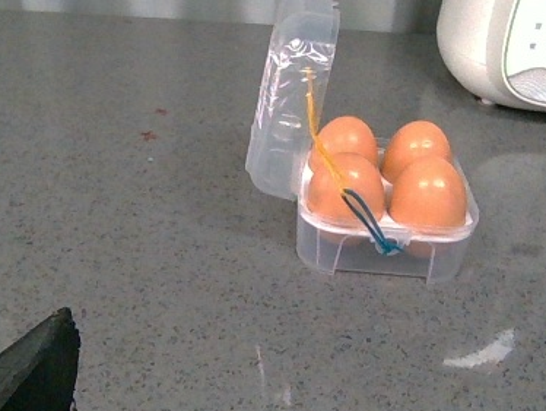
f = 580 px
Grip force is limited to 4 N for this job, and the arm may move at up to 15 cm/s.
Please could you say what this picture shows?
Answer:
The picture shows brown eggs in an open clear plastic carton on a grey speckled surface, with a dark gripper tip at the lower left.
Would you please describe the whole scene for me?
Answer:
An open, clear plastic egg carton holding brown eggs sits on a grey speckled surface, with a yellow-and-blue cord lying across it. Part of a white, rounded object is visible at the top right, and a dark gripper tip shows at the lower left. The surface has a few small reddish marks and some whitish scuffs.
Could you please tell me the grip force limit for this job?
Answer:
4 N
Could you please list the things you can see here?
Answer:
Brown eggs, clear plastic carton, yellow-and-blue cord, white rounded object, dark gripper tip, grey speckled surface
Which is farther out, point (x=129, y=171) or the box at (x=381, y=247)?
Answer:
point (x=129, y=171)
